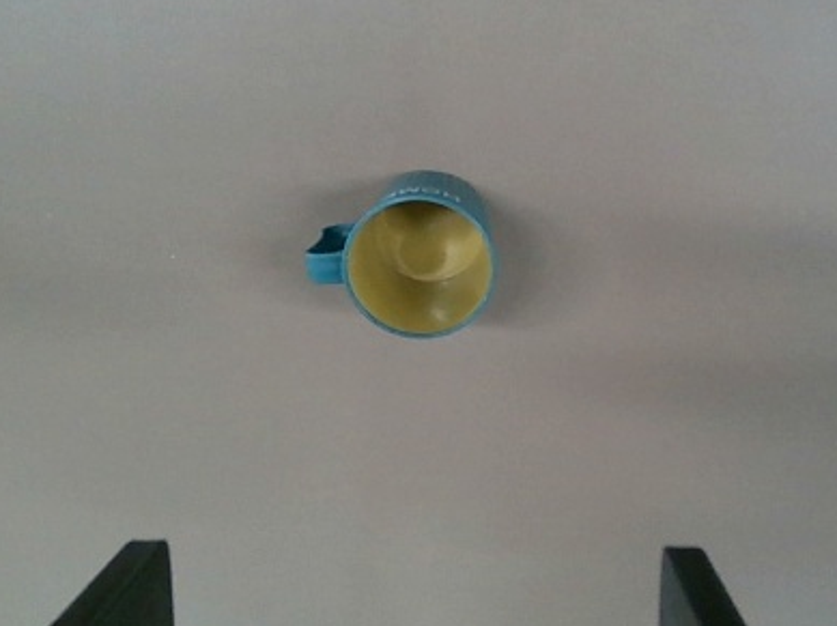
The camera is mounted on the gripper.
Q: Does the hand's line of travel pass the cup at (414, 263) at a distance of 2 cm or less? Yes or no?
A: No
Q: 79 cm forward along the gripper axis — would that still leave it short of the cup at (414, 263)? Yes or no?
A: No
